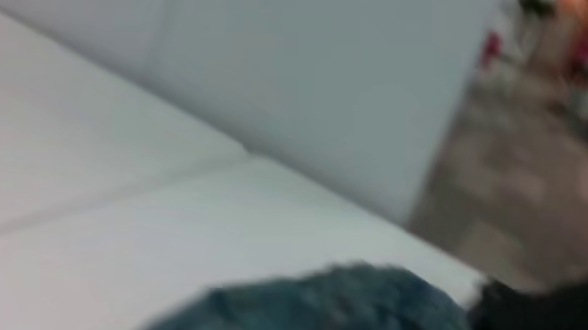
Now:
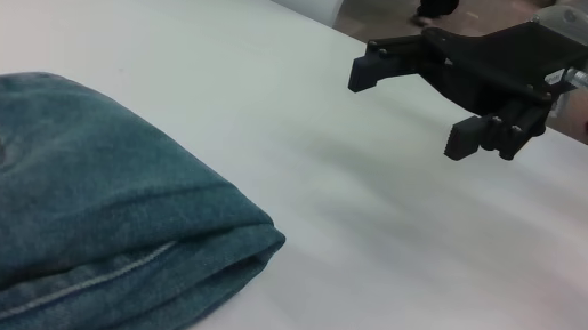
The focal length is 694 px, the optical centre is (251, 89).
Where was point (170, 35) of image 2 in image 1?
[232, 266]
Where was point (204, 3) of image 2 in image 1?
[267, 207]
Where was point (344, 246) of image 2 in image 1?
out of view
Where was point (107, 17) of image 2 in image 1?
[160, 244]
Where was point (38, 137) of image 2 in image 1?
out of view
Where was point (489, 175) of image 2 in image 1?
out of view
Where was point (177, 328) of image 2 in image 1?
out of view
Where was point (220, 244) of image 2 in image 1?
out of view
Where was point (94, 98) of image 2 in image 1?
out of view
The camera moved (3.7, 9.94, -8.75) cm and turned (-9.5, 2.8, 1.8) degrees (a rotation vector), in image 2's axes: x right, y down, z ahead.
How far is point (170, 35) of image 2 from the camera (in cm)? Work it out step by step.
In image 1: (232, 266)
Lens distortion: small
With the camera's turn undone = (232, 266) rotated by (9.5, -2.8, -1.8) degrees = (203, 149)
Parallax in y = 149 − 35 = 114 px
Pixels from centre = 149 − 89 = 60 px
Depth = (focal length × move down − pixels from centre × move ahead) / parallax = (694 × 9.94 − 60 × (-8.75)) / 114 = (6898.36 − (-525)) / 114 = 7423.36 / 114 = 65.1 cm
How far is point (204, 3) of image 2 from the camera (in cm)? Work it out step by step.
In image 1: (267, 207)
Lens distortion: small
With the camera's turn undone = (267, 207) rotated by (9.5, -2.8, -1.8) degrees = (235, 91)
Parallax in y = 91 − 3 = 88 px
Pixels from centre = 91 − 89 = 2 px
Depth = (focal length × move down − pixels from centre × move ahead) / parallax = (694 × 9.94 − 2 × (-8.75)) / 88 = (6898.36 − (-17.5)) / 88 = 6915.86 / 88 = 78.6 cm
